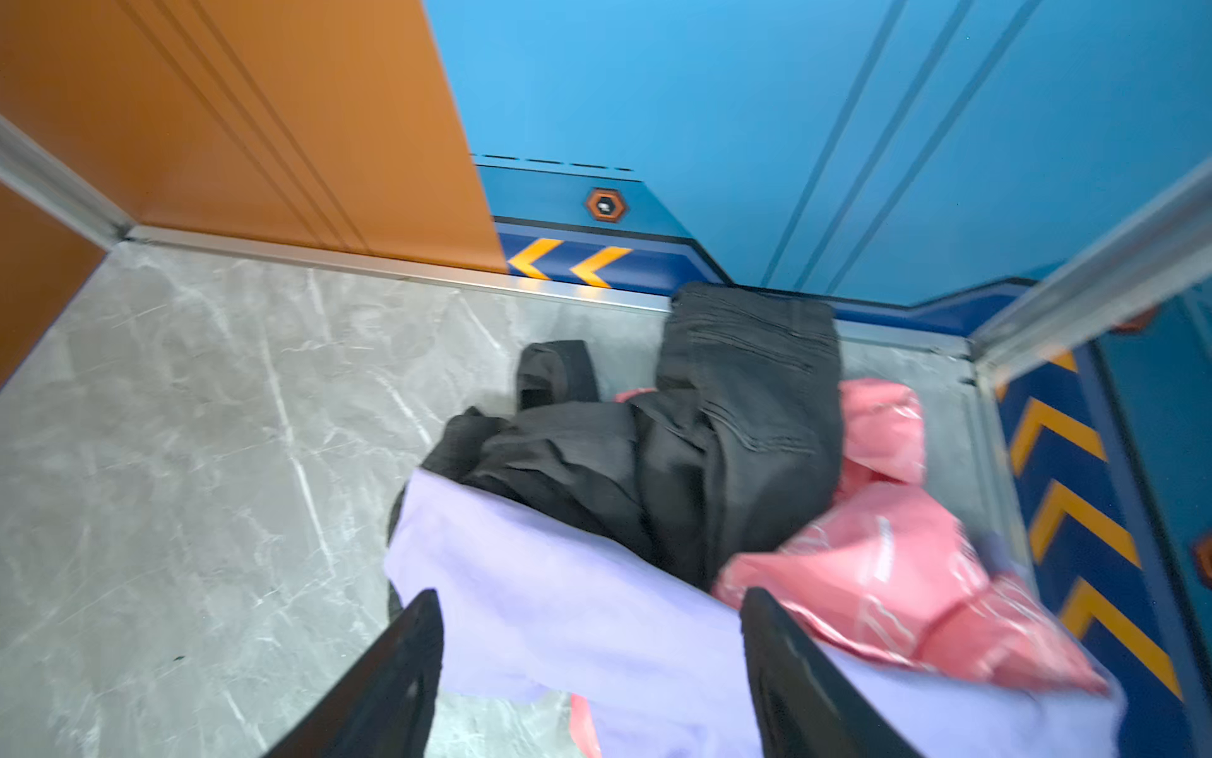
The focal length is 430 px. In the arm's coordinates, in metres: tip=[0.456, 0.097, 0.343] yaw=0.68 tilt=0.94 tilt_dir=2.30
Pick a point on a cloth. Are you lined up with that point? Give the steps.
Cloth: pixel (562, 614)
Where the gripper would land, going straight down: (605, 604)
Gap right in the image ≈ -0.026 m
Gap up in the image ≈ -0.005 m
Image right, in the arm's axes = (cos(yaw), sin(yaw)) = (cos(0.68), sin(0.68)) = (0.778, 0.629)
Image up, in the arm's axes = (-sin(yaw), cos(yaw)) = (-0.629, 0.778)
Move = gap right · image right + gap up · image up = -0.026 · (0.778, 0.629) + (-0.005) · (-0.629, 0.778) = (-0.017, -0.020) m
Goal = tip + move = (0.456, 0.097) + (-0.017, -0.020) = (0.439, 0.077) m
Length of the move = √((-0.017)² + (-0.020)²) = 0.026 m
Lined up (within 0.02 m)? 0.026 ≥ 0.02, so no
